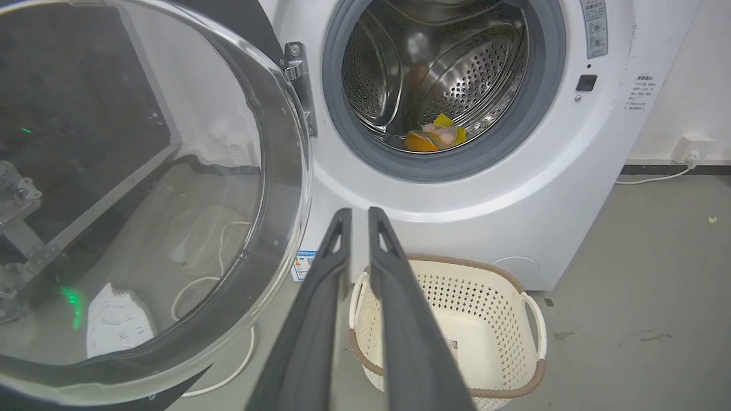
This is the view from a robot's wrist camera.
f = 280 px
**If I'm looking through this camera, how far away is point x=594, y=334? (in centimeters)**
57.1 cm

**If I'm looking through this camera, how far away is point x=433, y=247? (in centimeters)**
57.5 cm

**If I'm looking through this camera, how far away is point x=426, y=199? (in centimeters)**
52.6 cm

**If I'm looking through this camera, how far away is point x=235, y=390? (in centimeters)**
53.2 cm

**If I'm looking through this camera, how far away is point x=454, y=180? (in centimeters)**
49.9 cm

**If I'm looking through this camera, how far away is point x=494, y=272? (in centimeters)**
54.0 cm

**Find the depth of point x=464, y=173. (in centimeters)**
49.0 cm

